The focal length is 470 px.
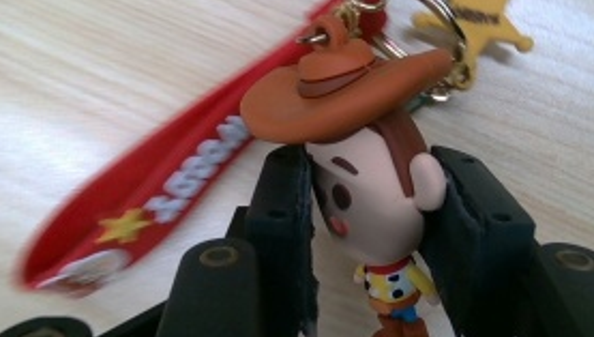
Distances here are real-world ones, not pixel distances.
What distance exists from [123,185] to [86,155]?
0.050 feet

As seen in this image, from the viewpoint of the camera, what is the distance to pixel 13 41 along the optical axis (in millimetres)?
128

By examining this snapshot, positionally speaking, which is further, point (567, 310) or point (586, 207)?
point (586, 207)

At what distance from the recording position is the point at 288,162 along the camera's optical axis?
95mm

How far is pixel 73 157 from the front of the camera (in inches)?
5.07

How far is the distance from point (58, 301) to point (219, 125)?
2.66 inches

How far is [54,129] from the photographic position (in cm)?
12.9

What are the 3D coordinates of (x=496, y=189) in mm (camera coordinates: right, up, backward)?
(35, -4, -79)

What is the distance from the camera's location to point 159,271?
12.9 cm

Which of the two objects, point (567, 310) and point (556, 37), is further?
point (556, 37)

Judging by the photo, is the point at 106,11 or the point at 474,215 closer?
the point at 474,215

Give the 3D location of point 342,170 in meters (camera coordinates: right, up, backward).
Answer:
(0.009, 0.000, -0.091)

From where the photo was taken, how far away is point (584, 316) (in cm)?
5.6

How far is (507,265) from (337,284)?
60 mm

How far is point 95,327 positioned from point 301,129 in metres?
0.084

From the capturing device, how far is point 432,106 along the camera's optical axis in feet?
0.394

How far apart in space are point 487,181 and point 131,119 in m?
0.091

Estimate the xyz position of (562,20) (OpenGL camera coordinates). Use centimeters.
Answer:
(6.9, 3.8, -11.5)

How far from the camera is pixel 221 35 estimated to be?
123mm

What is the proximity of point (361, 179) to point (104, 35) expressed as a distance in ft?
0.268

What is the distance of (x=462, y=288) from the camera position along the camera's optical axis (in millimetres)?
77
